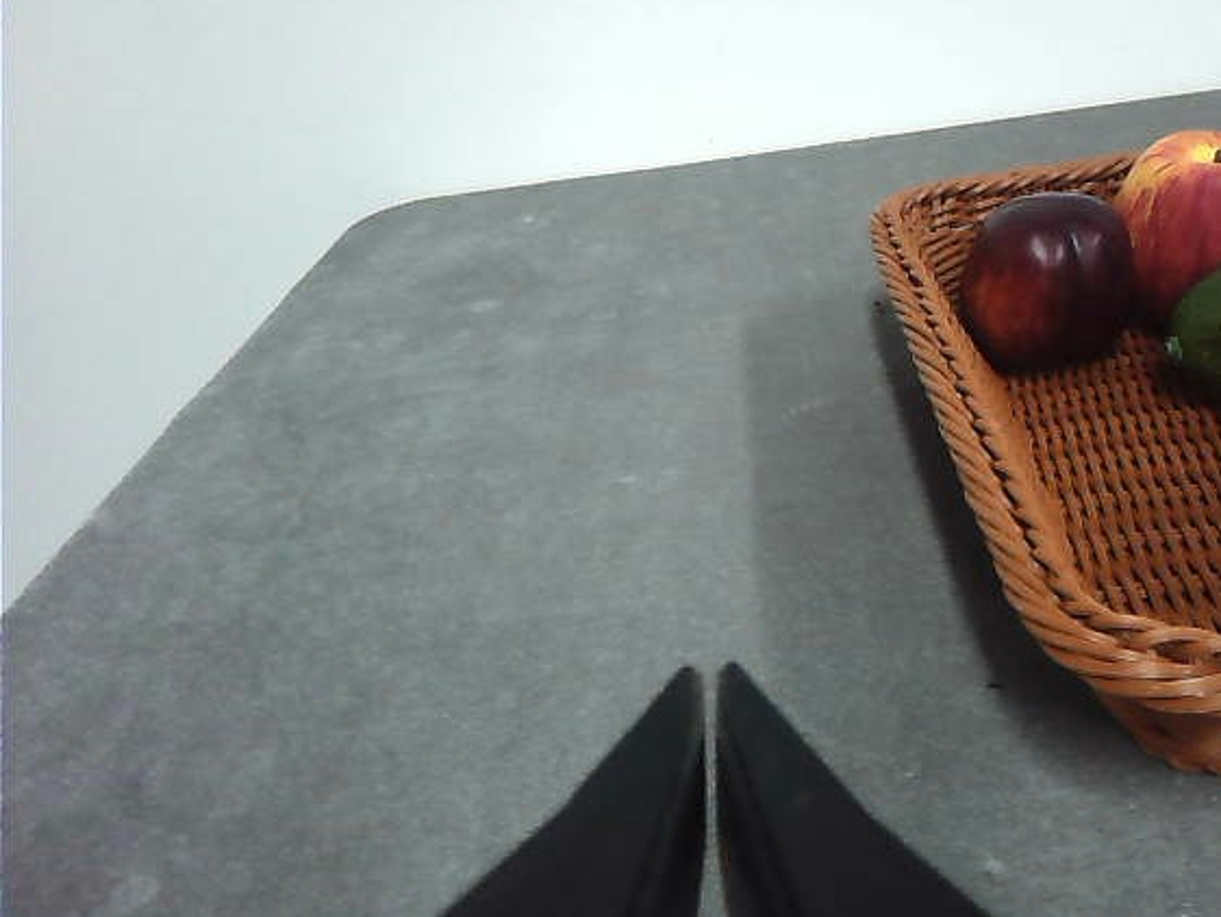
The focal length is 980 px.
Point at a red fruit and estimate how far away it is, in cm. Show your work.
Pixel: (1046, 281)
Opposite edges: (1046, 194), (1046, 366)
Size in the image = 366 − 194 = 172 px
Real size ≈ 6.3 cm
Distance from the camera = focal length × real size ÷ size in the image = 980 × 6.3 ÷ 172 = 35.9 cm
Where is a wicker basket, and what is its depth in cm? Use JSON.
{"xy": [1109, 483], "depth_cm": 31.6}
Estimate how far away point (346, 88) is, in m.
0.68
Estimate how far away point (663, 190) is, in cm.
67.4
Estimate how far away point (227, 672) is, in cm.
31.4
